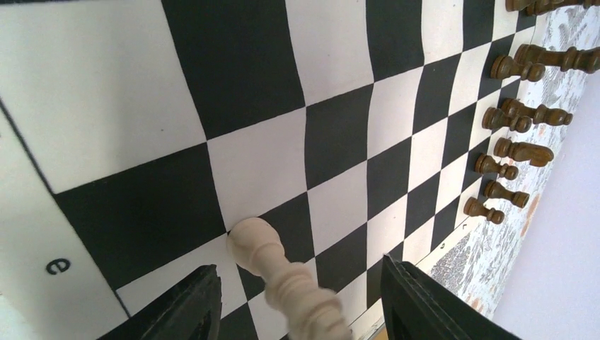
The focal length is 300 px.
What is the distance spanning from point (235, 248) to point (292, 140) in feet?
0.14

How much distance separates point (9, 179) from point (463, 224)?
0.29m

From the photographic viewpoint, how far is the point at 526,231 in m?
0.48

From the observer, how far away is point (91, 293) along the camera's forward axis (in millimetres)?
84

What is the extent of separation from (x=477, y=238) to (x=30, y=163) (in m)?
0.36

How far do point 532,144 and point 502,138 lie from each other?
0.02 metres

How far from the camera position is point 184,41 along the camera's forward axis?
0.08m

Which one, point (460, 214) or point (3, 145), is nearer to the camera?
point (3, 145)

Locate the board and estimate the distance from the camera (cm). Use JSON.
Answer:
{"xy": [339, 135], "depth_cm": 12.7}

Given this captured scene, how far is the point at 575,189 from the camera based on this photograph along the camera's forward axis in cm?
43.6

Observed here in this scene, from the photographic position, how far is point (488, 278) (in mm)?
416

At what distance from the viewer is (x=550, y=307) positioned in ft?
1.58

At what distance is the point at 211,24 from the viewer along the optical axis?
8.1cm

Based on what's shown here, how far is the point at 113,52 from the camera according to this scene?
0.07m

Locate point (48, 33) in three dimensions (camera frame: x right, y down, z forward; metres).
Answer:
(-0.052, -0.029, 0.062)

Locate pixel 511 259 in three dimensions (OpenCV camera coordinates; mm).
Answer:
(334, 138, 478)

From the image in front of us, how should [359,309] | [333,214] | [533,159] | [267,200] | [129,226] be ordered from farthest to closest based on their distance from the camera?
[533,159] > [359,309] > [333,214] > [267,200] > [129,226]

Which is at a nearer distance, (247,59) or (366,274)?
(247,59)
